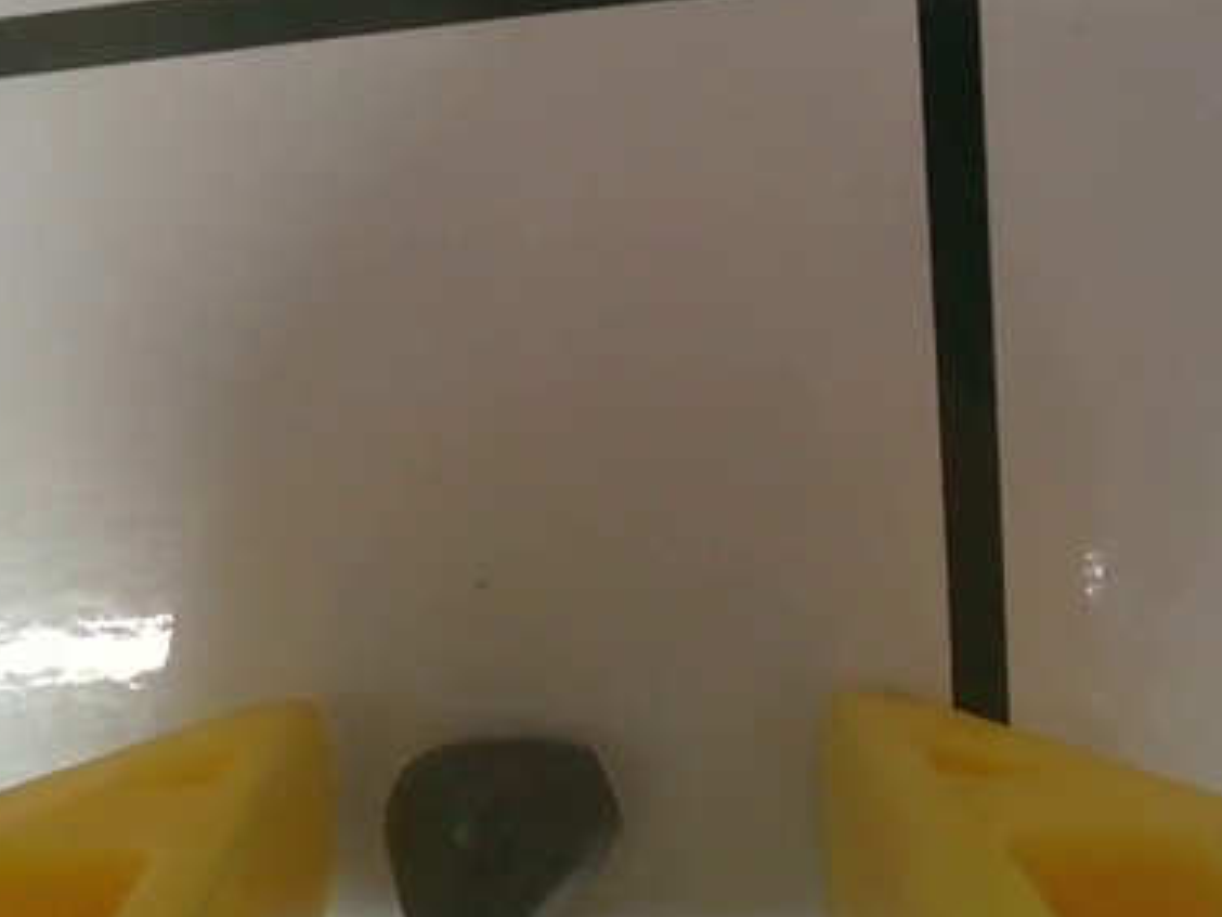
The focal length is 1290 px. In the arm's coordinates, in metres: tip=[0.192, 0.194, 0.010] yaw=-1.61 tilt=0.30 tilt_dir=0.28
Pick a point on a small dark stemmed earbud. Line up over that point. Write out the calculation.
Small dark stemmed earbud: pixel (495, 856)
Spot straight below the gripper: (573, 763)
Error right in the picture ≈ -0.005 m
Error up in the picture ≈ -0.005 m
Picture right, in the arm's axes = (cos(yaw), sin(yaw)) = (cos(-1.61), sin(-1.61)) = (-0.039, -0.999)
Picture up, in the arm's axes = (-sin(yaw), cos(yaw)) = (0.999, -0.039)
Move = error right × picture right + error up × picture up = -0.005 × (-0.039, -0.999) + (-0.005) × (0.999, -0.039) = (-0.005, 0.005) m
New position = tip + move = (0.192, 0.194) + (-0.005, 0.005) = (0.187, 0.199) m
Length of the move = √((-0.005)² + 0.005²) = 0.007 m
Lined up already (within 0.02 m)? 0.007 < 0.02, so yes
